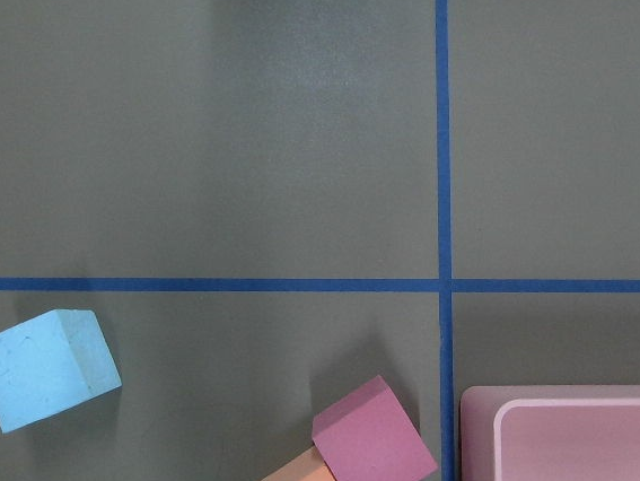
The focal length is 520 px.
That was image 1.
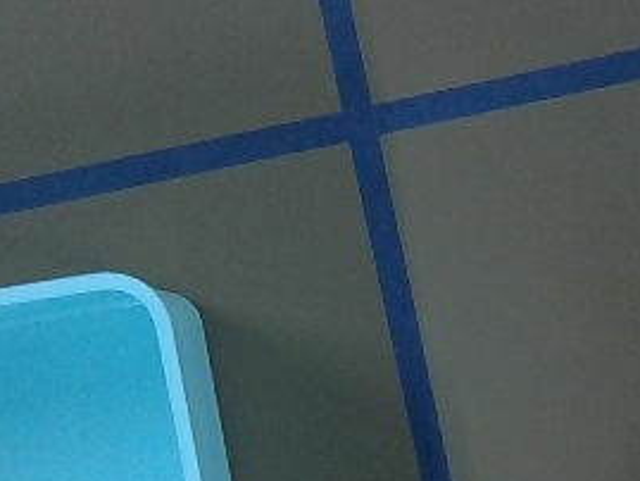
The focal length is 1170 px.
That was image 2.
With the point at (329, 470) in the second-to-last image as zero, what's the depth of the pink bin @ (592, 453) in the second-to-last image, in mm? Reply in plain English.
How much farther the pink bin @ (592, 453) in the second-to-last image is than the point at (329, 470) in the second-to-last image from the camera: 62 millimeters.

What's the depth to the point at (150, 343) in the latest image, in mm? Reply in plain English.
From where the picture was taken, the point at (150, 343) in the latest image is about 372 millimeters away.

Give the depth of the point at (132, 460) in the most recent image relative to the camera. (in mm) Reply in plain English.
The distance between the camera and the point at (132, 460) in the most recent image comes out to 373 millimeters.

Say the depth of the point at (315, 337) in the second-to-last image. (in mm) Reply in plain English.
The distance between the lens and the point at (315, 337) in the second-to-last image is 394 millimeters.

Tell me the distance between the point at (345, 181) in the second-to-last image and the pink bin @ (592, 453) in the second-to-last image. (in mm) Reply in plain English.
The distance separating the point at (345, 181) in the second-to-last image and the pink bin @ (592, 453) in the second-to-last image is roughly 275 millimeters.

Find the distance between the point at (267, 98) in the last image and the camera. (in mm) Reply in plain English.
The range from the camera to the point at (267, 98) in the last image is 372 millimeters.

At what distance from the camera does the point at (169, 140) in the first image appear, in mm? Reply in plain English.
The z-distance from the camera to the point at (169, 140) in the first image is 410 millimeters.

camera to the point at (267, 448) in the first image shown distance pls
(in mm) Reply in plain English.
The point at (267, 448) in the first image shown has a depth from the camera of 384 millimeters.

